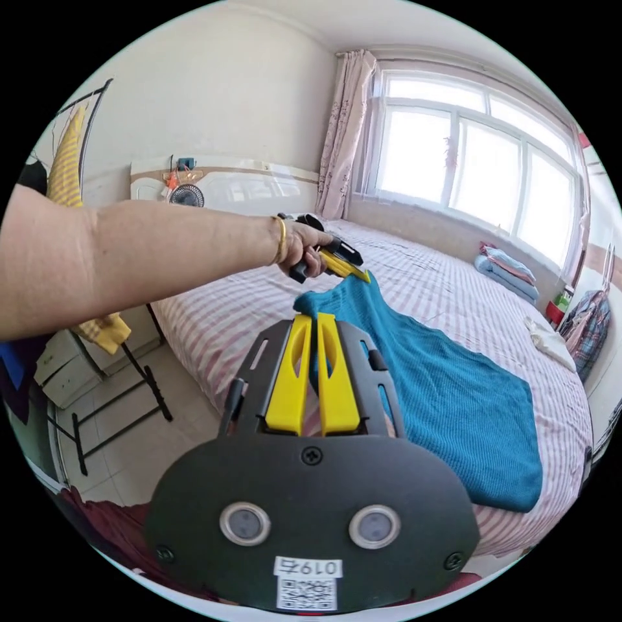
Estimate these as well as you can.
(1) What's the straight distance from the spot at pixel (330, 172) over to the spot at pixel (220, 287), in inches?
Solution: 94.3
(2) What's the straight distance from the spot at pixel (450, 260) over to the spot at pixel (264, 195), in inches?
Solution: 79.3
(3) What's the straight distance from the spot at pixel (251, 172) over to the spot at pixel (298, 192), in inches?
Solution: 28.1
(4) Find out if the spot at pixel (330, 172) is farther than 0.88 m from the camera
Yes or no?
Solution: Yes.
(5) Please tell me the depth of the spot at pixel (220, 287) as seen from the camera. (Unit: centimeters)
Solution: 55.7
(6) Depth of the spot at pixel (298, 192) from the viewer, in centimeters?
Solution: 200.1
